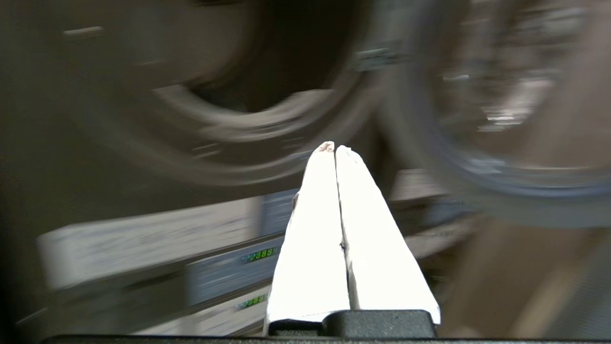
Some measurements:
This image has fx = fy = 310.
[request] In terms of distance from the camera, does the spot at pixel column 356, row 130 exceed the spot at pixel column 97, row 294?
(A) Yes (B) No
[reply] A
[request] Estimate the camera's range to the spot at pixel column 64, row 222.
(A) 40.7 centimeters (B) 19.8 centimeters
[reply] A
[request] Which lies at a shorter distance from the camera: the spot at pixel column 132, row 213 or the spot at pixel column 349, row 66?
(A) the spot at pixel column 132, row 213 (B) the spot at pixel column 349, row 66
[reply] A
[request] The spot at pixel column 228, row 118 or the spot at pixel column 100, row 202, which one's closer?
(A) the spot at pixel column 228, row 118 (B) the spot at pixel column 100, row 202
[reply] B
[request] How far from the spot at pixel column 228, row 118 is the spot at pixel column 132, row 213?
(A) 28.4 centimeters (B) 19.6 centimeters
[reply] B
